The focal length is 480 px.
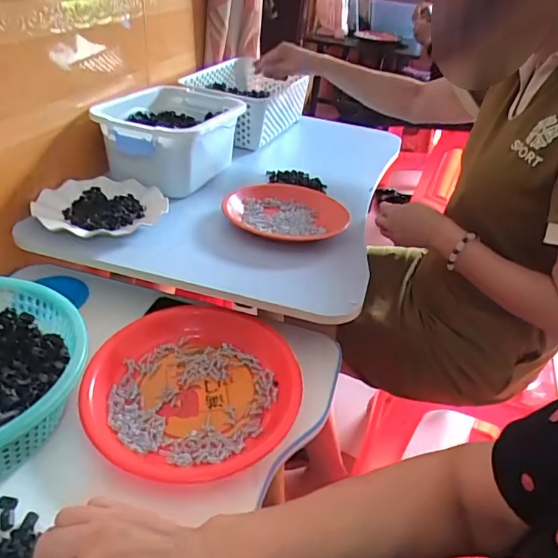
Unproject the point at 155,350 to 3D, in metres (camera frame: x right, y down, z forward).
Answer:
(-0.149, 0.086, 0.578)

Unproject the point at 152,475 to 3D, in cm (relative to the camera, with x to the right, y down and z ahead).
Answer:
(-11.5, 17.9, 44.0)

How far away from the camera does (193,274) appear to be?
0.67m

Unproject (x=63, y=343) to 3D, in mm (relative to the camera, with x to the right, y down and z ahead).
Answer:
(-231, 69, 515)

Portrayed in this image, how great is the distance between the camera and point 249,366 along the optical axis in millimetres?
570

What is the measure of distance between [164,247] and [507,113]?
22.60 inches

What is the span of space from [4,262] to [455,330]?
2.382 feet

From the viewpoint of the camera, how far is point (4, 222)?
27.49 inches

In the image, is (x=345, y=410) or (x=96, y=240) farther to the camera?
(x=345, y=410)

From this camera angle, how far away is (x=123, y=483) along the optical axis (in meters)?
0.44

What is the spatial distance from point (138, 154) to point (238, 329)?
396 mm

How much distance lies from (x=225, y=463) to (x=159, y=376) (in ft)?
0.46

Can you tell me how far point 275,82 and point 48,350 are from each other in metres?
1.11

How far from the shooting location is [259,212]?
0.80 meters

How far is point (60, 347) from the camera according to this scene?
20.16 inches

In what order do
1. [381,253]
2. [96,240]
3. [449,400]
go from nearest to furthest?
1. [96,240]
2. [449,400]
3. [381,253]

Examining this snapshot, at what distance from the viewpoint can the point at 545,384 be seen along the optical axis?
892mm

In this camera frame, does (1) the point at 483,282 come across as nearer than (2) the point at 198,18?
Yes

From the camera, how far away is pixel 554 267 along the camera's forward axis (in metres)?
0.65

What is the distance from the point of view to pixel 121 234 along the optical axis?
0.67 meters

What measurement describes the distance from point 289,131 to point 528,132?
2.459 ft

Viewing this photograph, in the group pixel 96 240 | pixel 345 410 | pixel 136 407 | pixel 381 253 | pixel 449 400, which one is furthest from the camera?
pixel 345 410

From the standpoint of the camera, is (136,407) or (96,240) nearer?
(136,407)
